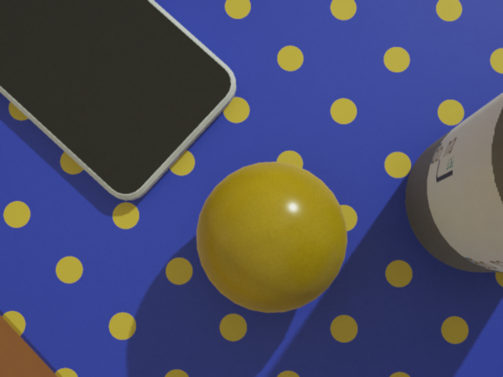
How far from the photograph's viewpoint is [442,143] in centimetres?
27.6

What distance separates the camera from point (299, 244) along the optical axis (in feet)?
0.855

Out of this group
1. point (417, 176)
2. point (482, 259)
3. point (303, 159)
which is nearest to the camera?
point (482, 259)

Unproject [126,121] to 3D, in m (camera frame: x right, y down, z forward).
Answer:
(-0.052, -0.028, 0.313)

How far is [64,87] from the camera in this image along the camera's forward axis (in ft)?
1.032

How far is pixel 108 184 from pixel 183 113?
4.2cm

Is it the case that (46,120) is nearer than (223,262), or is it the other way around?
(223,262)

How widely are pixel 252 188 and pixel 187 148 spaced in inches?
2.35

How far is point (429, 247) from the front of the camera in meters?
0.306

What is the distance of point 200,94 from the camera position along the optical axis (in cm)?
31.4

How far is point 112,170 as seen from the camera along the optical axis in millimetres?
311

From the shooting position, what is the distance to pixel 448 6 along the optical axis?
32.7 centimetres

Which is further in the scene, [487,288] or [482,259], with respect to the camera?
[487,288]

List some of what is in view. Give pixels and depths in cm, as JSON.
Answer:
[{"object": "ball", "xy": [271, 237], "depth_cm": 25.9}]

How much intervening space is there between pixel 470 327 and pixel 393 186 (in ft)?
0.215

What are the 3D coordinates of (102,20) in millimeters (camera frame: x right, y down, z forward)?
(-62, -71, 318)

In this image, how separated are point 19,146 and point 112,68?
0.052 meters

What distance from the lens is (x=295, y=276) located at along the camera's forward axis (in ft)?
0.863
